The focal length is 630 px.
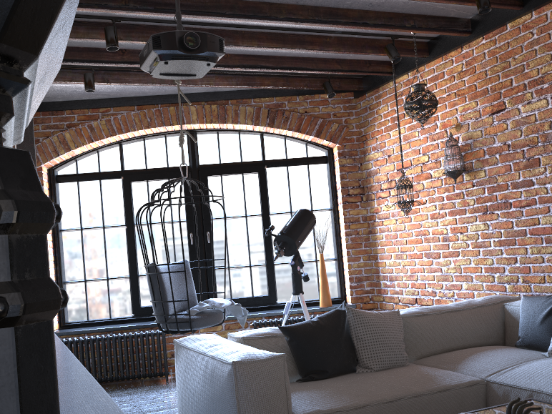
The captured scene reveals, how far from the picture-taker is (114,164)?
142 ft

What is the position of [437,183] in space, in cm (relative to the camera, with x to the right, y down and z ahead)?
(135, -20, 534)

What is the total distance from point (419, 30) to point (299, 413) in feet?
9.79

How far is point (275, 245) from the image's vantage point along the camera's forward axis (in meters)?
5.24

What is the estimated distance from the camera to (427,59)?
5.31m

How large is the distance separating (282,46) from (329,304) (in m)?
2.68

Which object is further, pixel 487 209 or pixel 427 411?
pixel 487 209

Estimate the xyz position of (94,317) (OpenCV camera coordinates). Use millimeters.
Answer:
(-12137, 7372, 42009)

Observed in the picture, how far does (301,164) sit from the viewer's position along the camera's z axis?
663 cm

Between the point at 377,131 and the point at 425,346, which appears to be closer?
the point at 425,346

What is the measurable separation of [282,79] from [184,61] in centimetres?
256

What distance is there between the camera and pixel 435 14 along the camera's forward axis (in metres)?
4.69

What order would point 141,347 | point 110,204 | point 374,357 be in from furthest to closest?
point 110,204
point 141,347
point 374,357

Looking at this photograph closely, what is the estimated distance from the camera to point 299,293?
541 centimetres

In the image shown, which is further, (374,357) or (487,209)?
(487,209)

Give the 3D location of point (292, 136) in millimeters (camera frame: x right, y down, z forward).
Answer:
(165, -728, 6571)

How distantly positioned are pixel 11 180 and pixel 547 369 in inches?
133

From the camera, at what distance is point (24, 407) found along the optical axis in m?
0.22

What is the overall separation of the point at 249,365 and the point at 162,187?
7.29 ft

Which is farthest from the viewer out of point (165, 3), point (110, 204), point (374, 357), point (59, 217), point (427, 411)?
point (110, 204)

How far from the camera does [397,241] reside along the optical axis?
5.90m

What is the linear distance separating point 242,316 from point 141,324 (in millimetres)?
1487

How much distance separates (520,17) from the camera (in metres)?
4.44
